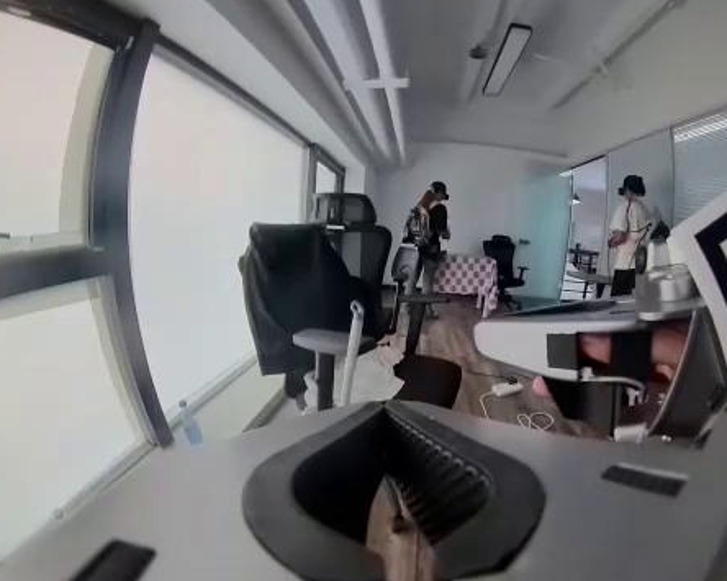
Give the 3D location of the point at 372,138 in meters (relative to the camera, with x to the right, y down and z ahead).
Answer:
(0.083, -1.636, 2.371)

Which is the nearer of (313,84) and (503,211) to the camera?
(313,84)

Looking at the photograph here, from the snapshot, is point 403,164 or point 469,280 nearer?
point 469,280

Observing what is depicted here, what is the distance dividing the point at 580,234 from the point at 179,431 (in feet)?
16.401

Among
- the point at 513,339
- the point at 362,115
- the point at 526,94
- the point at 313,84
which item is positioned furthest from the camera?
the point at 526,94

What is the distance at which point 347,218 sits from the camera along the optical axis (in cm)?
114.0

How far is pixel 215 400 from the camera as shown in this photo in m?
1.181

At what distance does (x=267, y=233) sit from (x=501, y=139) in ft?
12.477

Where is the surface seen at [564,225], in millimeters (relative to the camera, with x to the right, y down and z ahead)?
(3051, -969, 3022)

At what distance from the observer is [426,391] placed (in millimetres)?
808

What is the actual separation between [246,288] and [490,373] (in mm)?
1695

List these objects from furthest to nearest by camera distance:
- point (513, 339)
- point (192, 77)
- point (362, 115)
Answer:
1. point (362, 115)
2. point (192, 77)
3. point (513, 339)

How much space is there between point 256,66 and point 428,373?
62.36 inches

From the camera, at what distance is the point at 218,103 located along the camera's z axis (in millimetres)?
1026

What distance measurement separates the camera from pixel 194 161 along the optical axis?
987 millimetres

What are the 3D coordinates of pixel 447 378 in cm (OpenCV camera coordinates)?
(31.0, 33.3, 86.8)

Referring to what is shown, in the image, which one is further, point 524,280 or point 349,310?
point 524,280

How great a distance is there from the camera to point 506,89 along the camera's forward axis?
2592 millimetres

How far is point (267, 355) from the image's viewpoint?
2.772 ft

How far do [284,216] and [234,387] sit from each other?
1.290 meters

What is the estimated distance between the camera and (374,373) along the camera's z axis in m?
0.888

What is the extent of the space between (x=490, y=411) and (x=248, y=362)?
1.528m

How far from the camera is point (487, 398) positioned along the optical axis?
138.2 cm
